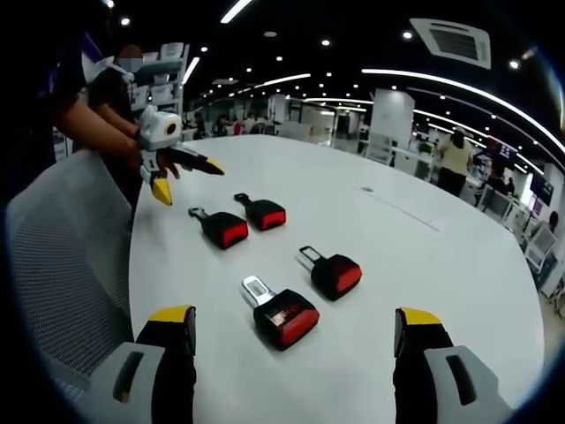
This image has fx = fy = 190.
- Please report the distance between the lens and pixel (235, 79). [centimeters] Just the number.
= 485.9
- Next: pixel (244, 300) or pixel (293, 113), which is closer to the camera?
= pixel (244, 300)
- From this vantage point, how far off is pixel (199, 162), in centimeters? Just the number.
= 31.6
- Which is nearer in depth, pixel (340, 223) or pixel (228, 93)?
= pixel (340, 223)
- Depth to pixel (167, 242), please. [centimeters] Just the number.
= 26.0
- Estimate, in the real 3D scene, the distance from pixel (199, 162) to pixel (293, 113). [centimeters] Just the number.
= 621.6
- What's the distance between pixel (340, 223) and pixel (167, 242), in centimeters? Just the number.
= 31.4
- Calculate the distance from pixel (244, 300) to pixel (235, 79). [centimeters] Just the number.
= 692.3
